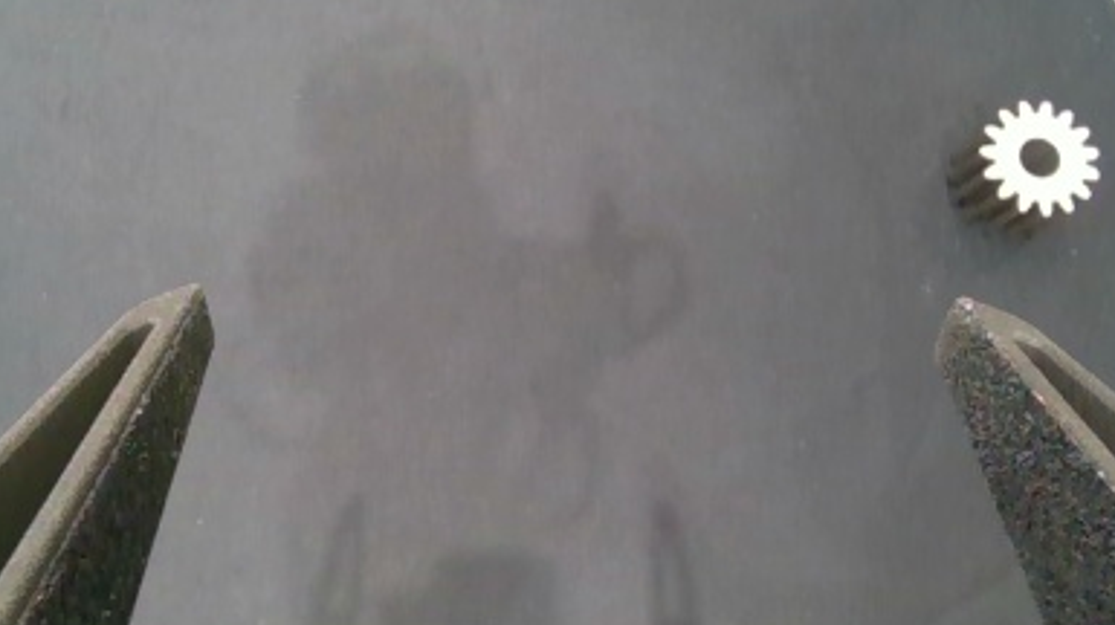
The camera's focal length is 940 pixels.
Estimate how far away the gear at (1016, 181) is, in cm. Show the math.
Real size ≈ 4.5 cm
Endpoints: (980, 218), (1074, 124)
Size in the image = √((1074 - 980)² + (218 - 124)²) = 133 px
Depth = focal length · real size / size in the image = 940 · 4.5 / 133 = 31.8 cm
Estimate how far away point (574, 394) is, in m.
0.34
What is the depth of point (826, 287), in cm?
34.4
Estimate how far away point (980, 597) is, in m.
0.33
